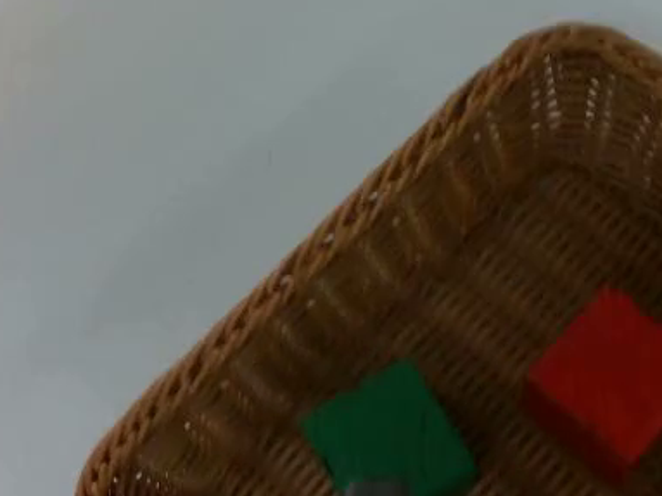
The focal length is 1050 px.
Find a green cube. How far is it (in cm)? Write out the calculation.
Location: (388, 431)
Edges: (334, 483), (447, 416)
Size in the image = √((447 − 334)² + (483 − 416)²) = 131 px
Actual size ≈ 4.8 cm
Depth = focal length × actual size / size in the image = 1050 × 4.8 / 131 = 38.5 cm
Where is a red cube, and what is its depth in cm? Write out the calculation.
Location: (617, 379)
Edges: (562, 442), (661, 325)
Size in the image = √((661 − 562)² + (442 − 325)²) = 153 px
Actual size ≈ 6.1 cm
Depth = focal length × actual size / size in the image = 1050 × 6.1 / 153 = 41.9 cm
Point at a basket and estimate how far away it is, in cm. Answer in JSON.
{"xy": [579, 171], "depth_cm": 46.5}
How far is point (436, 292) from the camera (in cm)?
45.6
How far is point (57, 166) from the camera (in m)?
0.515
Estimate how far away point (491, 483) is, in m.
0.424
